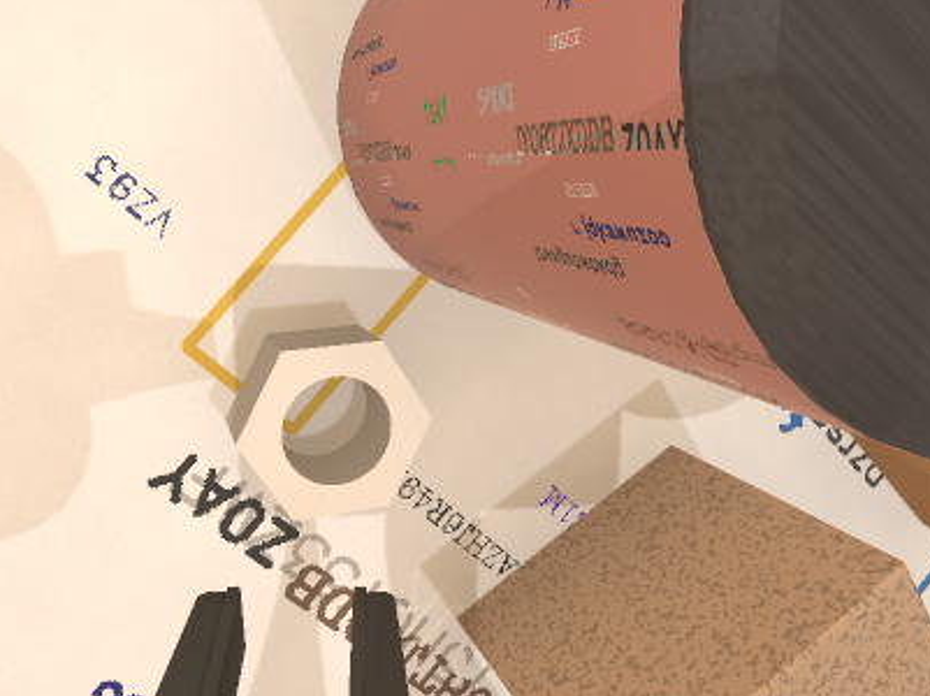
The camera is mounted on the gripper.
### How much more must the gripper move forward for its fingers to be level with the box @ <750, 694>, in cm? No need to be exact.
About 2 cm.

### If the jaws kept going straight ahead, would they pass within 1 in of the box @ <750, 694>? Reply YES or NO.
NO.

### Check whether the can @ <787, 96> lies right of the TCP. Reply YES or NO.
YES.

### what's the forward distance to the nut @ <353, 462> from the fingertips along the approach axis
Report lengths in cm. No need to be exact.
About 6 cm.

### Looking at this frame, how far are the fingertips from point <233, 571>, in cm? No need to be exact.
About 7 cm.

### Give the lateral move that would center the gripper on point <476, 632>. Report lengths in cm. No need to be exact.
3 cm right.

